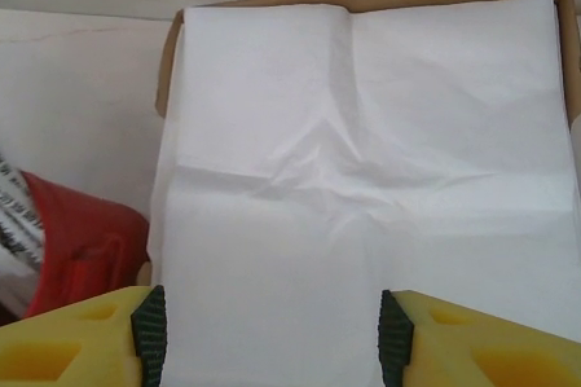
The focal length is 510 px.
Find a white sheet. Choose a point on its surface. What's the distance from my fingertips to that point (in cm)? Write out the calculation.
Where the fingertips would meet: pixel (272, 312), depth ≈ 9.4 cm
White sheet: pixel (350, 157), depth ≈ 25.8 cm
Forward = object depth - fingertip depth = 25.8 - 9.4 = 16.4 cm
Right of the fingertips ≈ 4.1 cm
Down from the fingertips ≈ -2.0 cm
Distance = sqrt(forward^2 + right^2 + down^2) = sqrt(16.4^2 + 4.1^2 + (-2.0)^2) = 17.0 cm
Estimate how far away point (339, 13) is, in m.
0.280
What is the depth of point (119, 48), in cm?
37.0
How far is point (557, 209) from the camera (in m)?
0.231
